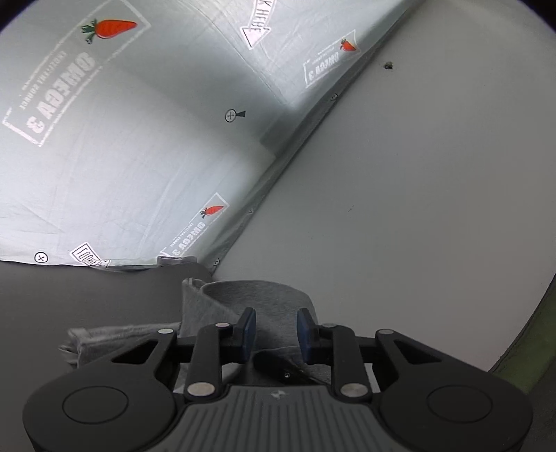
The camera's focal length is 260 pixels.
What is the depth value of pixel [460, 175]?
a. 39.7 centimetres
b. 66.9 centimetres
a.
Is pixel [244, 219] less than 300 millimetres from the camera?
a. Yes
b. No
b.
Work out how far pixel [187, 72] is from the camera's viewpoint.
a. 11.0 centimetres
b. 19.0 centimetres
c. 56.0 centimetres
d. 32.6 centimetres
d.
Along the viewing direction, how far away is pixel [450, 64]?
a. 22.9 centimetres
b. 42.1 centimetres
b.
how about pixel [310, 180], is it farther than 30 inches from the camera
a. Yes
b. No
b.
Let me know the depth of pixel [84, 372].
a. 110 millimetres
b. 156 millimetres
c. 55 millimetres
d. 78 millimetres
c.
